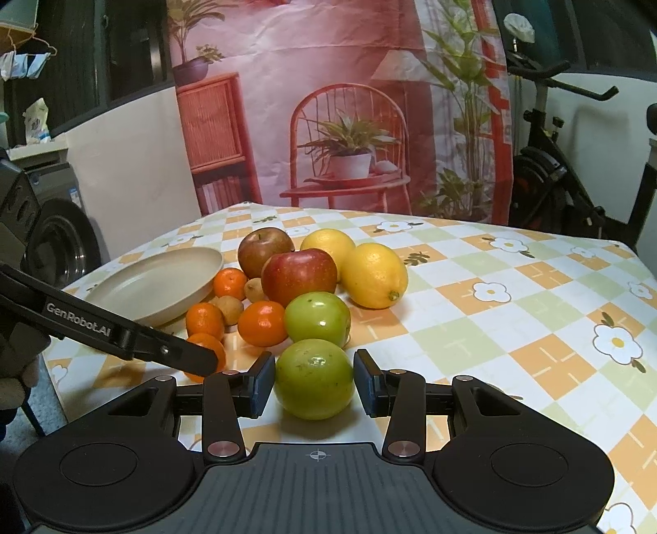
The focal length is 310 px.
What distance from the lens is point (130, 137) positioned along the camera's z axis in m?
1.03

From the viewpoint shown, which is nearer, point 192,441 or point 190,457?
point 190,457

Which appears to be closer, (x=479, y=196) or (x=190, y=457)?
(x=190, y=457)

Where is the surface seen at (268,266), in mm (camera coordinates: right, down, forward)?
(-37, -17, 249)

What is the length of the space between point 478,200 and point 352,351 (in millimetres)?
1140

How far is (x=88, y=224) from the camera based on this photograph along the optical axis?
1.05 m

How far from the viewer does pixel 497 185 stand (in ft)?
3.46

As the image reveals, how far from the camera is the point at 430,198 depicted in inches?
41.64

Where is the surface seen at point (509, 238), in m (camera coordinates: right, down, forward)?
(0.281, -0.070, 0.373)

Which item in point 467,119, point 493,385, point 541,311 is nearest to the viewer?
point 493,385

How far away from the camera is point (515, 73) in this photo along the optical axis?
732mm

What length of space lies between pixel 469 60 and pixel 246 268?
117.4 centimetres

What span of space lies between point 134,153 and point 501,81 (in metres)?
1.56

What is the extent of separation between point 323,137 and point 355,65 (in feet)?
0.92

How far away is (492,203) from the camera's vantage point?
108.9cm

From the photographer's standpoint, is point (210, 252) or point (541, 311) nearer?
point (541, 311)

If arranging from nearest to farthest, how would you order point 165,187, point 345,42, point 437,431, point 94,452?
point 94,452, point 437,431, point 345,42, point 165,187

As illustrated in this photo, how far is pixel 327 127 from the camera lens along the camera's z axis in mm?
896

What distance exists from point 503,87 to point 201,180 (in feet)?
3.98

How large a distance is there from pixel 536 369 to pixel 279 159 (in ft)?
3.04

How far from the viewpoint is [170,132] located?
105.8 cm

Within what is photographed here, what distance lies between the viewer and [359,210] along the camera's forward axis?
41.00 inches

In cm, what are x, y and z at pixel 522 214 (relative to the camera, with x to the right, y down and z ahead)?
(93.0, -32.4, 111.0)
